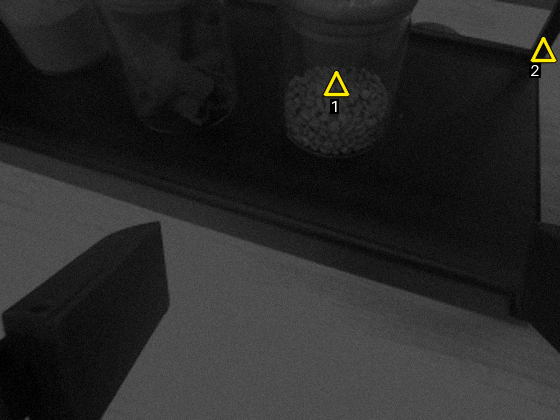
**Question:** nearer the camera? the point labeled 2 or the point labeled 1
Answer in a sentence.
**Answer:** The point labeled 1 is in front.

